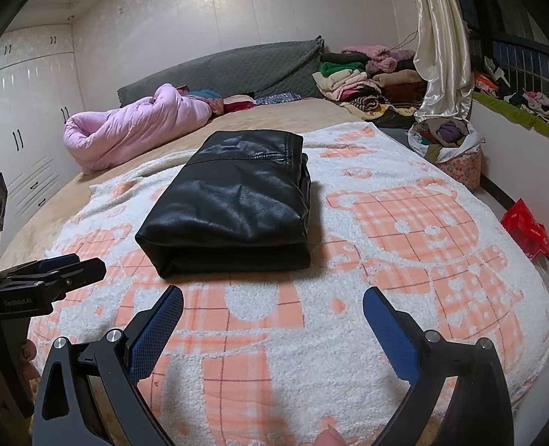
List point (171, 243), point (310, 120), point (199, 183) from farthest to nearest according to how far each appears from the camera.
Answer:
1. point (310, 120)
2. point (199, 183)
3. point (171, 243)

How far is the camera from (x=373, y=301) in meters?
0.098

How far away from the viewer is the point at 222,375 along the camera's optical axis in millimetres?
167

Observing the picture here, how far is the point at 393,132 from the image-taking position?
4.485ft

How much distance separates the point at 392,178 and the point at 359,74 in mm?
1408

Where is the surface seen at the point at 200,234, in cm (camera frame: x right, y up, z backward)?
(-8.0, -1.2, -23.2)

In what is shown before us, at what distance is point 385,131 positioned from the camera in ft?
4.528

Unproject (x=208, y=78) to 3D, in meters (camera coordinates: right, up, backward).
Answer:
(-0.628, 1.379, -1.742)

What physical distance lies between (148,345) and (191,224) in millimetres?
176

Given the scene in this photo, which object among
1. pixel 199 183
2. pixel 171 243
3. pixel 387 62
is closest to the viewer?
pixel 171 243

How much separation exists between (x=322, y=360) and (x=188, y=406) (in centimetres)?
13.3

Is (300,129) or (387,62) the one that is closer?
(300,129)

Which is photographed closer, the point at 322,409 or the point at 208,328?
the point at 322,409

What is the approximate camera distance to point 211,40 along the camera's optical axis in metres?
1.627

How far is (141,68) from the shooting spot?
67.06 inches

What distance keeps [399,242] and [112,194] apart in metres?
0.744

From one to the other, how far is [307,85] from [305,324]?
207.8 cm

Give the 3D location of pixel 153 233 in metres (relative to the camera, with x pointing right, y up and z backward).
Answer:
(-0.143, -0.012, -0.235)

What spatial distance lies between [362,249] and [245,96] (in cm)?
191.7

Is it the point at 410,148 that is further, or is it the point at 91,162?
the point at 410,148

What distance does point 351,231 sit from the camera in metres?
0.283

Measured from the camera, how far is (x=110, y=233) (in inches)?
15.42

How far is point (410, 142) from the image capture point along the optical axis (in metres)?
1.241
